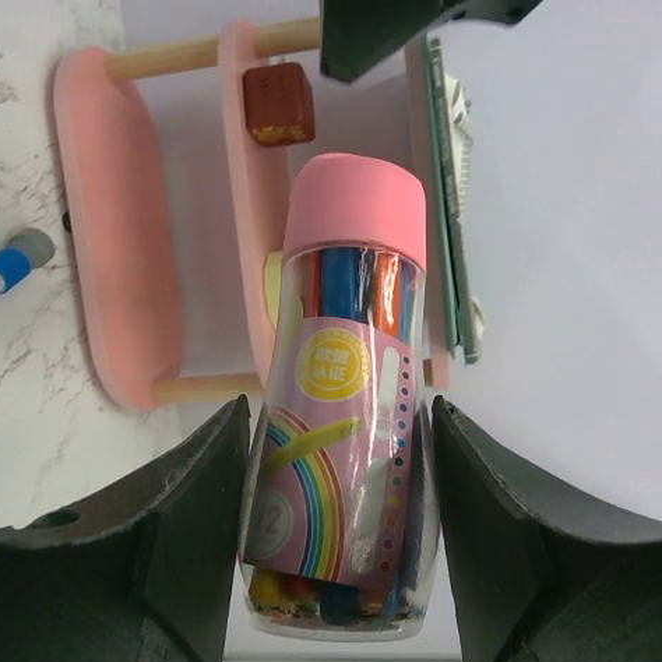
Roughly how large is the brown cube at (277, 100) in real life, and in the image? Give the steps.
Actual size ≈ 7.1 cm
Edge pixels: (273, 64), (282, 144)
Apparent size = √((282 - 273)² + (144 - 64)²) = 81 px
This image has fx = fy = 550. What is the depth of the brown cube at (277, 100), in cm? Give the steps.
Distance from the camera = focal length · actual size / apparent size = 550 · 7.1 / 81 = 48.2 cm
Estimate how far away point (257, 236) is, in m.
0.516
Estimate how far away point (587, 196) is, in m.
0.639
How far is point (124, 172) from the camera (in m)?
0.599
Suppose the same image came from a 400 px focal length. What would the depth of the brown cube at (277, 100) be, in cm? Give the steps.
Distance from the camera = focal length · actual size / apparent size = 400 · 7.1 / 81 = 35.1 cm
